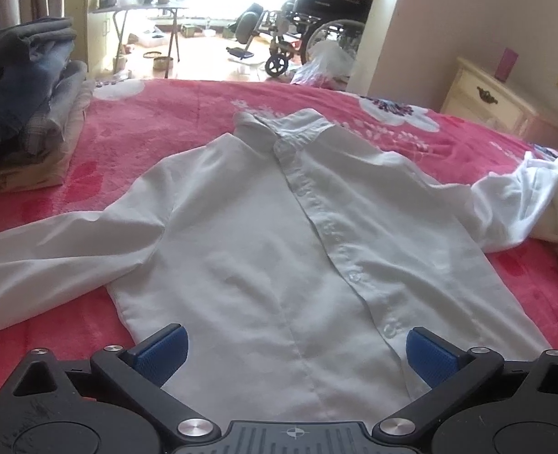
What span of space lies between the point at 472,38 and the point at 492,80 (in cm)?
34.7

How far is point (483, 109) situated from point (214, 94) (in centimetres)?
123.7

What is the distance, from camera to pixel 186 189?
1.200ft

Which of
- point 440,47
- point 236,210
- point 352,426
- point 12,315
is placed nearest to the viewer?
point 352,426

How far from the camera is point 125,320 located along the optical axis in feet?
0.814

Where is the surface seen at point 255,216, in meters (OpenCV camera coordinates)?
(-0.026, -0.011, 0.369)

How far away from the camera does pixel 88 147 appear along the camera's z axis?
41.2cm

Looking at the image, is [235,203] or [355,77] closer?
[235,203]

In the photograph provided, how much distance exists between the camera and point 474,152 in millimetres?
629

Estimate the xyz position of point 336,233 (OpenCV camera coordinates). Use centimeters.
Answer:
(6.2, 0.7, 36.6)

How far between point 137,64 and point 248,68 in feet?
2.430

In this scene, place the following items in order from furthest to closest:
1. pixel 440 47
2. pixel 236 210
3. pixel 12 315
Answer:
1. pixel 440 47
2. pixel 236 210
3. pixel 12 315

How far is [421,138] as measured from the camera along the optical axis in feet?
1.989

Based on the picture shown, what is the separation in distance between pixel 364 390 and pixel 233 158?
300mm

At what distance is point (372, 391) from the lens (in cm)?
24.1

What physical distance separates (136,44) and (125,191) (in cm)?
252.9

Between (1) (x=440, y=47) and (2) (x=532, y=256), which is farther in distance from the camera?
(1) (x=440, y=47)

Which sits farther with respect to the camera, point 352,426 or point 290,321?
point 290,321

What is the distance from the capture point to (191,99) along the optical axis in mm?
542

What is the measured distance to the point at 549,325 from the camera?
1.059ft

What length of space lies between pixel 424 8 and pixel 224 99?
132.8 centimetres

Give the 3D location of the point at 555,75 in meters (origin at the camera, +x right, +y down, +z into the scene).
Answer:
(1.328, -0.782, 1.147)

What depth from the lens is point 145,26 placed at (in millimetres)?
2320
